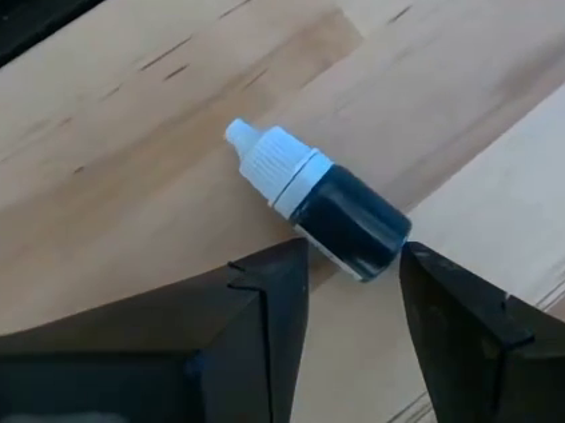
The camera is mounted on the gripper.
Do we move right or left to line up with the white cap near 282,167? My answer: left.
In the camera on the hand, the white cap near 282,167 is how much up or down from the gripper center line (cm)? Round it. 3 cm up relative to the gripper axis.
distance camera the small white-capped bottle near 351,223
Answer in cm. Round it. It's 9 cm away.
